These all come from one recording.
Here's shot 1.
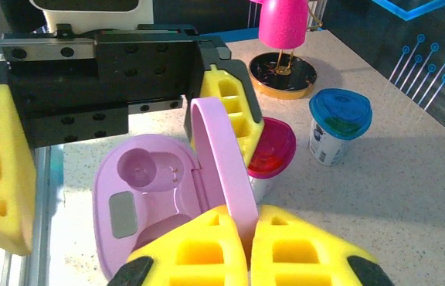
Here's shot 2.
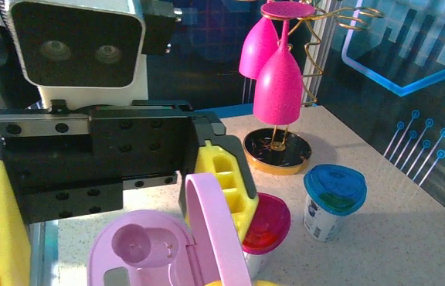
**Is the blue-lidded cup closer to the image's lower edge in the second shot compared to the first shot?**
yes

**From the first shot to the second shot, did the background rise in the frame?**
no

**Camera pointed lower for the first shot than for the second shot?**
yes

